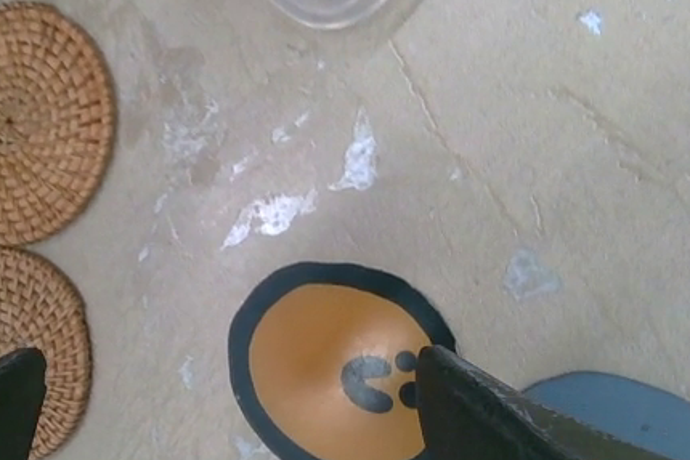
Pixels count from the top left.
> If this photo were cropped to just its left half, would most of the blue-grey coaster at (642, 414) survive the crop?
no
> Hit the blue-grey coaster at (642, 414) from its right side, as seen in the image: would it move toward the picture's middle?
yes
